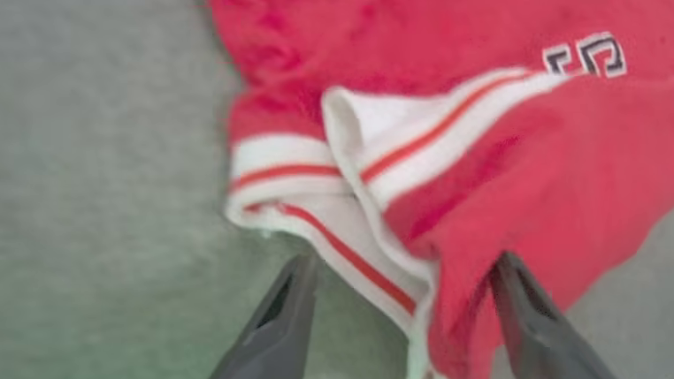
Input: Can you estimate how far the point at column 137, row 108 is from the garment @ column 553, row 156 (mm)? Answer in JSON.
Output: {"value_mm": 131}
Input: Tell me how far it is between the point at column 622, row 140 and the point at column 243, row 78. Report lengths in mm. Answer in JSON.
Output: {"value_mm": 157}
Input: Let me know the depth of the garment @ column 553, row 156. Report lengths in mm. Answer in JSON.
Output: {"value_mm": 141}
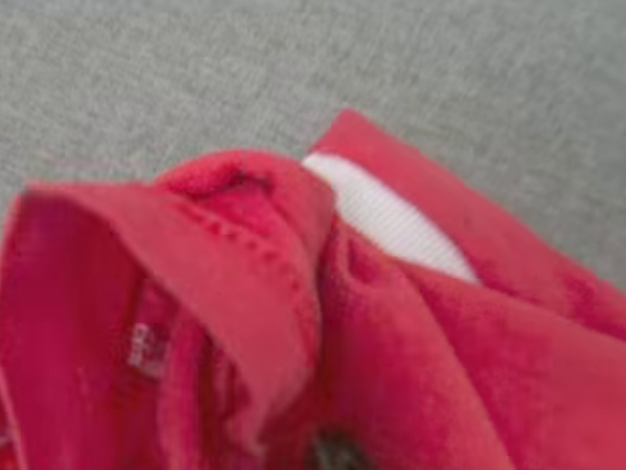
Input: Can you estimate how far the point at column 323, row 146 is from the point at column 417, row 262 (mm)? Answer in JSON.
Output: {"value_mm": 35}
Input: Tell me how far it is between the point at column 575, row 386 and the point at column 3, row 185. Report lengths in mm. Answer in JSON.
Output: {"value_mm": 120}
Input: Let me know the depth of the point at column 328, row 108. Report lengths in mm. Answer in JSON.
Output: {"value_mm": 148}
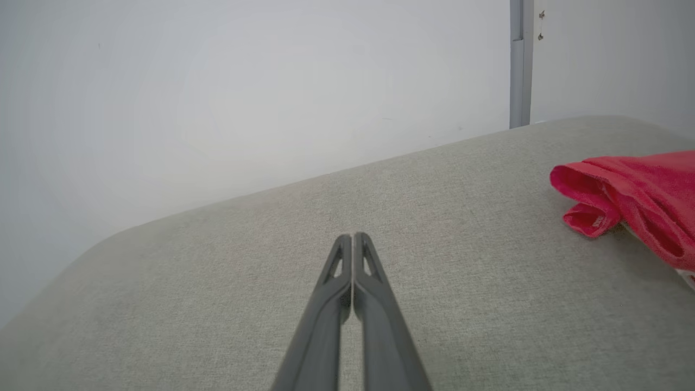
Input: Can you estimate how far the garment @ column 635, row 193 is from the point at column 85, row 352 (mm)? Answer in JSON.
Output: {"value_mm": 525}
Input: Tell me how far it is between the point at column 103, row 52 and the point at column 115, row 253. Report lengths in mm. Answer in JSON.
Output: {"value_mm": 394}
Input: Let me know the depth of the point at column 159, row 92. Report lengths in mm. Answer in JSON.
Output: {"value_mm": 552}
